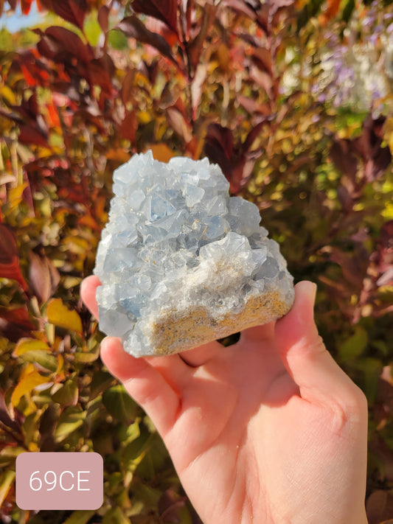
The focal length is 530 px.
Query: Give your best guess for how wide the red leaf @ (63, 46) is.
Result: 2.8 cm
Query: How far apart are the red leaf @ (63, 46) and the green leaf @ (41, 359) in real space, point to point?
[1] 25.3 cm
[2] 113.4 cm
[3] 53.6 cm
Result: 1
